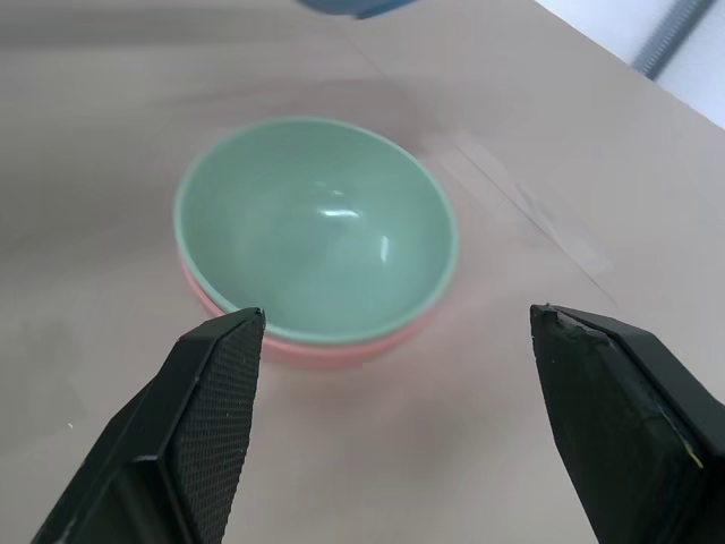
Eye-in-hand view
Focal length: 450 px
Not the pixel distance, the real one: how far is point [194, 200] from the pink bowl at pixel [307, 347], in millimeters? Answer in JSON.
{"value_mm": 94}
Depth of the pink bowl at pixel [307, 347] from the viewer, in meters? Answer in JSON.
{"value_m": 0.22}
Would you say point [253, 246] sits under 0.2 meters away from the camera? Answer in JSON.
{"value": false}
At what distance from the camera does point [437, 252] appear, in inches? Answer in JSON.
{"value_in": 10}
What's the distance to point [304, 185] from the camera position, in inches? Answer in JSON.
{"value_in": 11}
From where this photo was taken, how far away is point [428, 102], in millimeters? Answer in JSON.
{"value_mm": 434}
